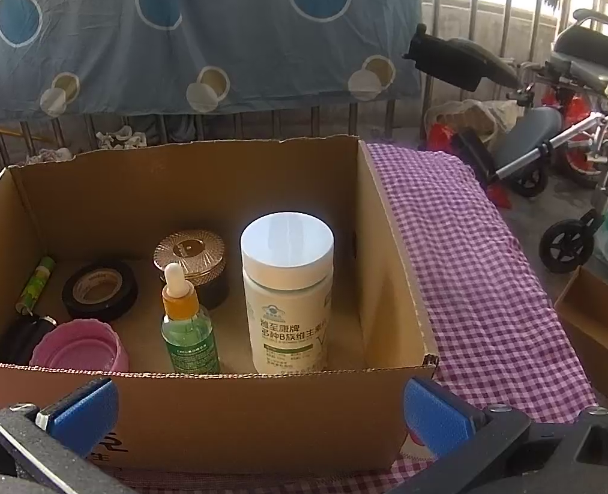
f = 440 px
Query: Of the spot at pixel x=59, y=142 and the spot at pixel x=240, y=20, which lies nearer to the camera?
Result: The spot at pixel x=240, y=20
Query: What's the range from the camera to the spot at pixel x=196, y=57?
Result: 1.36 metres
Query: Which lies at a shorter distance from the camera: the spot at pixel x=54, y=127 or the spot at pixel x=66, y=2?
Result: The spot at pixel x=66, y=2
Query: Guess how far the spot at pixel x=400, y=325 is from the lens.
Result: 0.21 metres
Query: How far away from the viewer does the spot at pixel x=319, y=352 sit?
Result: 0.27 metres
